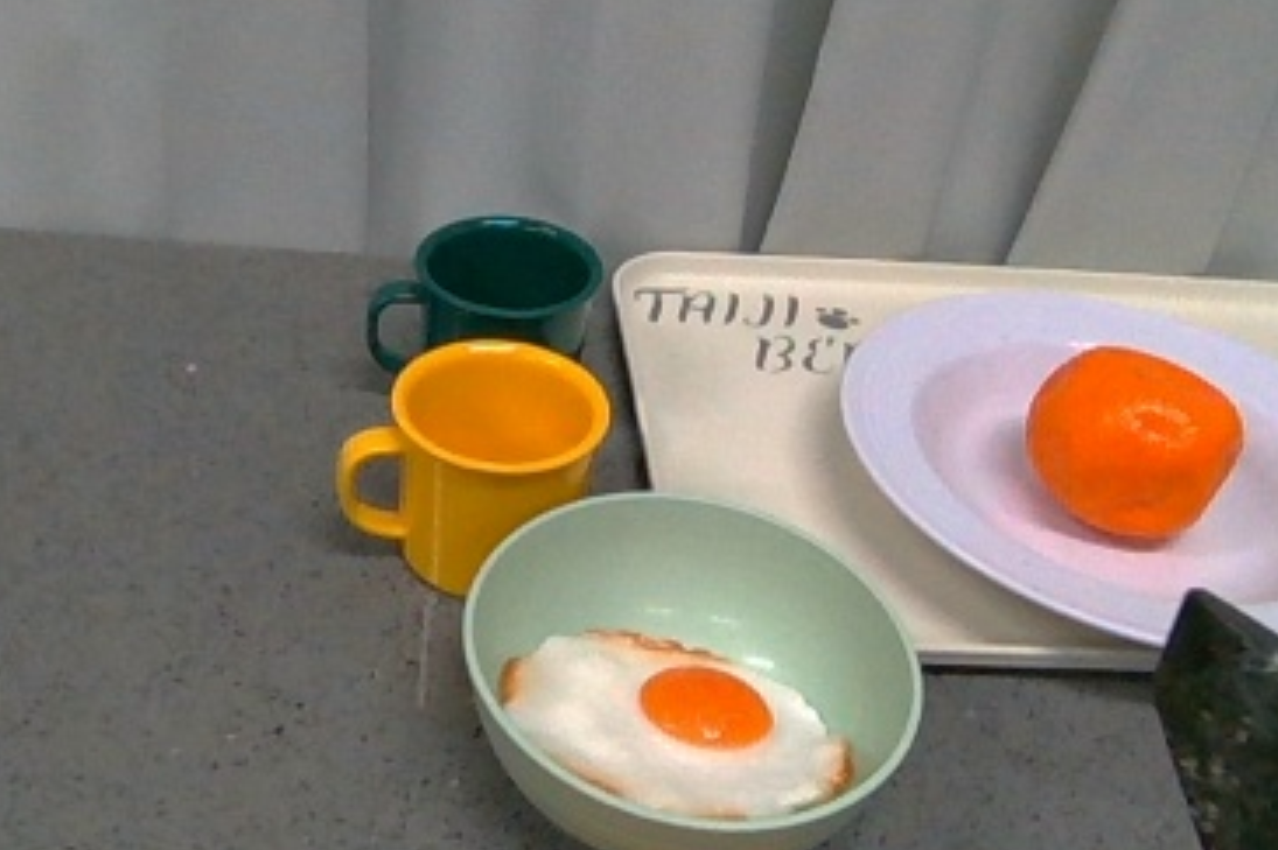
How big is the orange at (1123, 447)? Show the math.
Physical span: about 6.7 cm
Edge pixels: (1079, 515), (1178, 367)
Apparent span = sqrt((1178 - 1079)^2 + (515 - 367)^2) = 178 px
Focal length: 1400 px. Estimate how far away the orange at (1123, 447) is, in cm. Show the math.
Distance from the camera = focal length * physical span / apparent span = 1400 * 6.7 / 178 = 52.7 cm
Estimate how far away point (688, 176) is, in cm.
67.9
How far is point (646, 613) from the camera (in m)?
0.469
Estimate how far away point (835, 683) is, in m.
0.436
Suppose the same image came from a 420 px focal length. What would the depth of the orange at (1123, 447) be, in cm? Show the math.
Distance from the camera = focal length * physical span / apparent span = 420 * 6.7 / 178 = 15.8 cm
